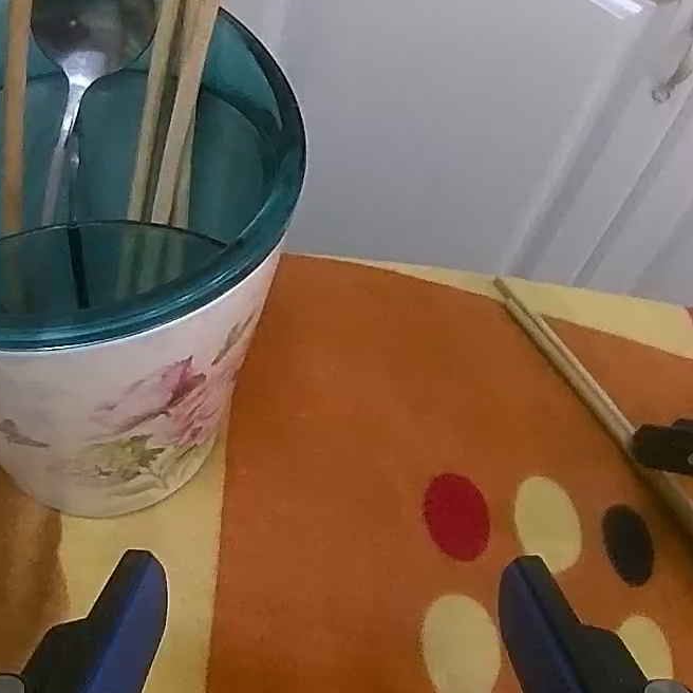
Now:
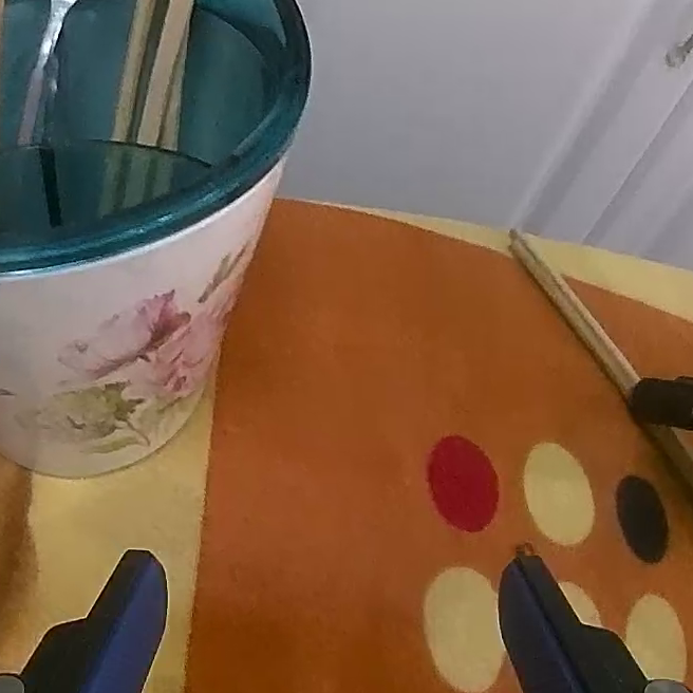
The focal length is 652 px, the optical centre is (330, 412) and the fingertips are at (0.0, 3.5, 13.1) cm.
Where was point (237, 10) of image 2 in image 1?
[237, 91]
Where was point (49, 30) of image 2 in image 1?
[67, 109]
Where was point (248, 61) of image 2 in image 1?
[249, 139]
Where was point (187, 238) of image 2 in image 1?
[201, 315]
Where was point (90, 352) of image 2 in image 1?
[117, 410]
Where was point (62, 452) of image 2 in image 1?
[89, 496]
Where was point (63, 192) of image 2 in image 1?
[89, 274]
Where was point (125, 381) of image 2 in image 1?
[148, 434]
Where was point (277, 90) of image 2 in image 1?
[276, 174]
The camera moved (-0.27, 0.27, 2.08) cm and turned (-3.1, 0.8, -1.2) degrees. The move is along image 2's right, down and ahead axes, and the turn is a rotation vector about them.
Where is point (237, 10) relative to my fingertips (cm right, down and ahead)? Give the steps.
Same point in image 1: (237, 91)
Lens distortion: too large to triangulate
Depth by eye: about 14.2 cm
Right of the camera: about -2.4 cm
Down from the camera: about -10.3 cm
Offset = (right, down, depth) - fingertips = (-2.4, -10.3, 14.2) - (0.0, 3.5, 13.1) = (-2.4, -13.8, 1.1) cm
Between the fingers? no
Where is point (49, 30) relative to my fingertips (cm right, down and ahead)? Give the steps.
Same point in image 1: (67, 109)
Lens distortion: too large to triangulate
Depth by eye: about 14.6 cm
Right of the camera: about -7.8 cm
Down from the camera: about -10.6 cm
Offset = (right, down, depth) - fingertips = (-7.8, -10.6, 14.6) - (0.0, 3.5, 13.1) = (-7.8, -14.1, 1.5) cm
Between the fingers? no
